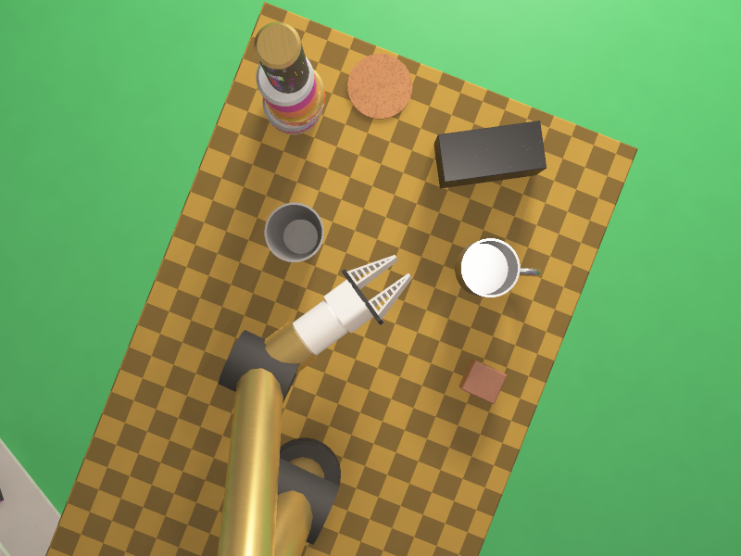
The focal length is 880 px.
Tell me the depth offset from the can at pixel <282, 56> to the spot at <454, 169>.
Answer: The spot at <454, 169> is 0.8 feet farther back.
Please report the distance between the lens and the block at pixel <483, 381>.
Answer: Close to 4.1 feet.
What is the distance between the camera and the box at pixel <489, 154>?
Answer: Roughly 4.0 feet from the viewpoint.
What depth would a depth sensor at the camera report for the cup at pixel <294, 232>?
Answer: That's 4.2 feet.
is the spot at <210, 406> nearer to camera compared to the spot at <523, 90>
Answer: yes
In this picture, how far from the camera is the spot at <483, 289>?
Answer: Somewhere near 4.2 feet.
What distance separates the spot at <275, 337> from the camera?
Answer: Approximately 3.8 feet.
